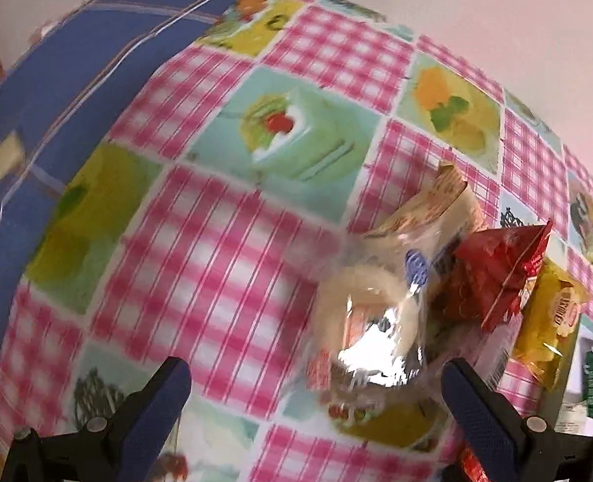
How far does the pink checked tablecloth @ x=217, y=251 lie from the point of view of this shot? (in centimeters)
Approximately 17.9 cm.
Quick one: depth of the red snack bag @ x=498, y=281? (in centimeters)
12.9 cm, roughly.
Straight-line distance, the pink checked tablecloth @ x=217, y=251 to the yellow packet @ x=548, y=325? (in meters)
About 0.241 m, straight-line.
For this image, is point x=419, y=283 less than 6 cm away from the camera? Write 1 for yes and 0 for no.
0
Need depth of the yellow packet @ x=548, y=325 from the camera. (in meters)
About 0.161 m from the camera.
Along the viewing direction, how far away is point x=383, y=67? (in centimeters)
I'd say 25.5 cm.
